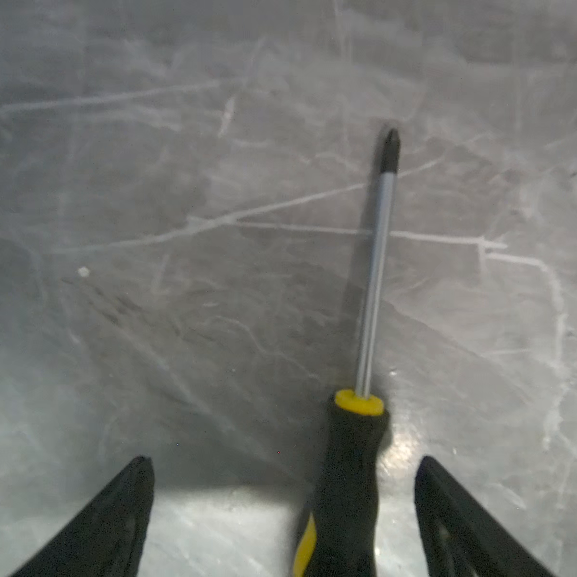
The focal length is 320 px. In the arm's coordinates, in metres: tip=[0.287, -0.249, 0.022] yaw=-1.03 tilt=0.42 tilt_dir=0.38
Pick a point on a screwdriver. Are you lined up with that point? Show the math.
Screwdriver: pixel (334, 551)
Going straight down, the gripper lands at: (285, 458)
Error right in the picture ≈ 0.015 m
Error up in the picture ≈ -0.020 m
Picture right, in the arm's axes = (cos(yaw), sin(yaw)) = (cos(-1.03), sin(-1.03)) = (0.515, -0.857)
Picture up, in the arm's axes = (-sin(yaw), cos(yaw)) = (0.857, 0.515)
Move = error right × picture right + error up × picture up = 0.015 × (0.515, -0.857) + (-0.020) × (0.857, 0.515) = (-0.009, -0.023) m
Target = tip + move = (0.287, -0.249) + (-0.009, -0.023) = (0.278, -0.272) m
Distance to move = √((-0.009)² + (-0.023)²) = 0.025 m
Lined up (within 0.02 m)? 0.025 ≥ 0.02, so no
